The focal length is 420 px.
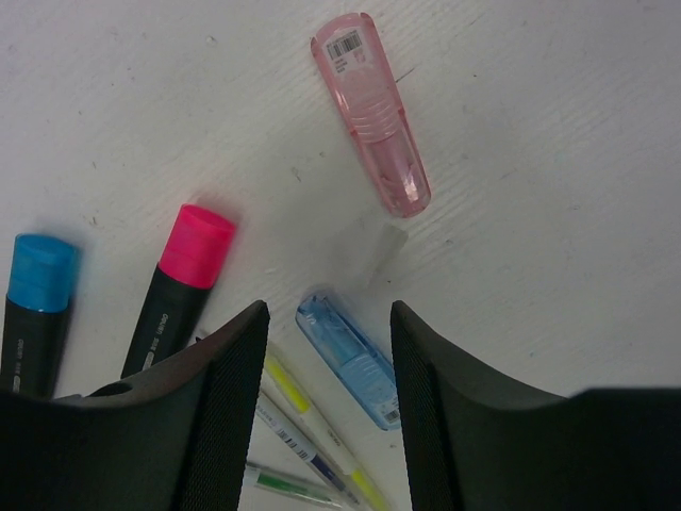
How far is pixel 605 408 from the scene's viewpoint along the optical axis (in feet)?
0.112

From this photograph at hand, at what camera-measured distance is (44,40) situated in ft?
0.569

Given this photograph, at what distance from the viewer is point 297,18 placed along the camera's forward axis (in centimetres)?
16.9

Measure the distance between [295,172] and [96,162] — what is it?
92 mm

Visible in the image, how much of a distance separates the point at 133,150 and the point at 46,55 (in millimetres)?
50

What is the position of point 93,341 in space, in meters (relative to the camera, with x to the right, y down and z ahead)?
(-0.136, 0.044, 0.220)

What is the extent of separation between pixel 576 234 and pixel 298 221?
5.17 inches

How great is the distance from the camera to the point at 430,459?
0.091m

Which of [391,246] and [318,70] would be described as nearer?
[318,70]

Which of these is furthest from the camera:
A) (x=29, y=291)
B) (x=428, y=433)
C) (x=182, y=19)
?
(x=29, y=291)

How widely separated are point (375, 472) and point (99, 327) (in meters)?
0.175

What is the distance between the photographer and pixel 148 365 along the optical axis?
0.683 feet

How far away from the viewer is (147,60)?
0.175 metres

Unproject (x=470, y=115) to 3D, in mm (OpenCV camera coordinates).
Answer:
(54, -62, 179)

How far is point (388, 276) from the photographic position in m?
0.204

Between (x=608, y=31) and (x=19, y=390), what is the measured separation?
0.325 metres

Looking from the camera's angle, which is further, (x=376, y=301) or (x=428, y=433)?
(x=376, y=301)

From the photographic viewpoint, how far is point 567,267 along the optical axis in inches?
7.89

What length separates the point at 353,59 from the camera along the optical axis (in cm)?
16.1

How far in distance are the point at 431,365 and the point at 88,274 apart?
0.623 feet

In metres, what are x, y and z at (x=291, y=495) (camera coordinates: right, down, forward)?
(-0.033, 0.141, 0.245)

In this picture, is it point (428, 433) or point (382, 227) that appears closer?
point (428, 433)

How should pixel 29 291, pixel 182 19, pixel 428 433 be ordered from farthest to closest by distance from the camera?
1. pixel 29 291
2. pixel 182 19
3. pixel 428 433
